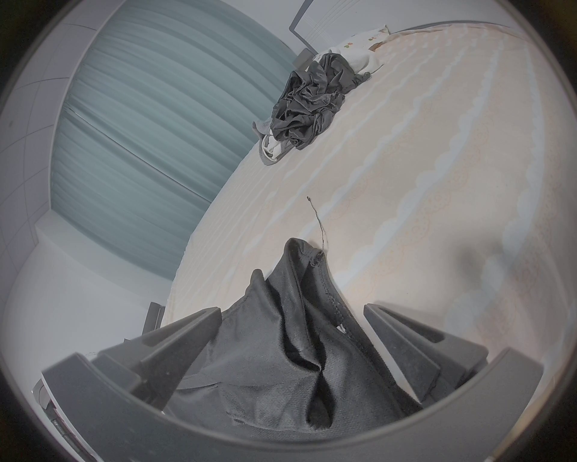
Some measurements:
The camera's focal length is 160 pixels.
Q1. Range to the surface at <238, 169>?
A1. 41.7 inches.

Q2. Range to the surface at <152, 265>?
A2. 73.8 inches.

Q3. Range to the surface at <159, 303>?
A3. 70.6 inches.

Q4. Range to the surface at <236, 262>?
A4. 11.0 inches.

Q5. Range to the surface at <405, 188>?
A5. 4.4 inches.

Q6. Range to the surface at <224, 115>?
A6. 45.9 inches.

